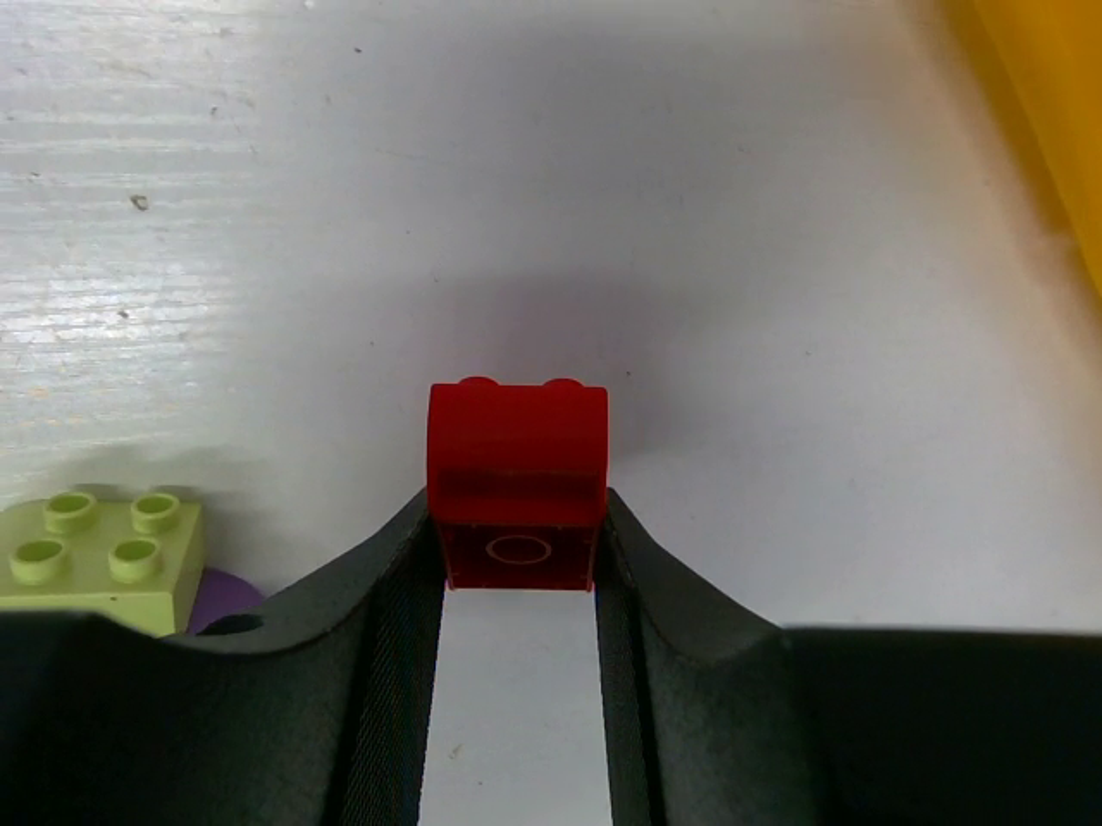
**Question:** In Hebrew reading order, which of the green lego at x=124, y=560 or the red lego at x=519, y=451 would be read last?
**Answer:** the green lego

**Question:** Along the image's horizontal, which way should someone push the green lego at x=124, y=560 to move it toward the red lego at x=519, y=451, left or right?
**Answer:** right

